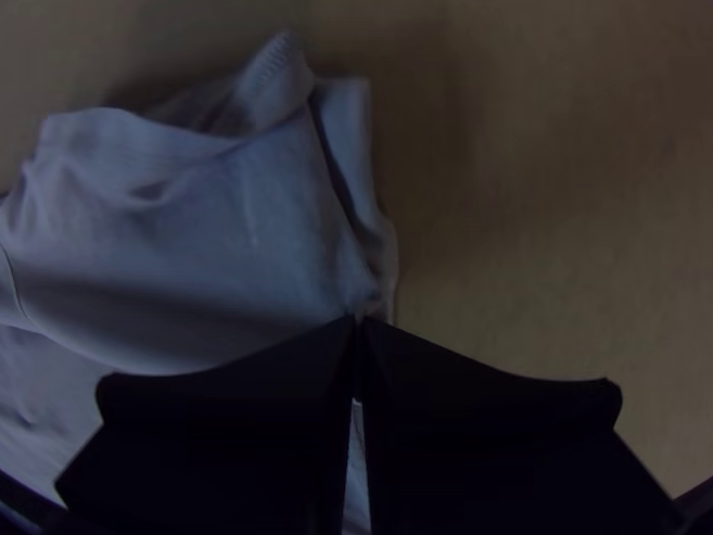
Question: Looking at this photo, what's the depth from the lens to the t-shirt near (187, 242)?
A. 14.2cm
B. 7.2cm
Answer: A

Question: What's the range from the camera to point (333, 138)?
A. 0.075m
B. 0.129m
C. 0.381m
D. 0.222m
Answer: B

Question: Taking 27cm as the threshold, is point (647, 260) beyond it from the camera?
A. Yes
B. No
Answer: B

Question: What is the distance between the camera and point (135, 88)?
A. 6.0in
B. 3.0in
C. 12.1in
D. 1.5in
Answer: A

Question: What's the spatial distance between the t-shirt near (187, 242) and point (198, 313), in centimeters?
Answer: 3.0cm

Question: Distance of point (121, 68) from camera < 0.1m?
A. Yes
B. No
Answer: B

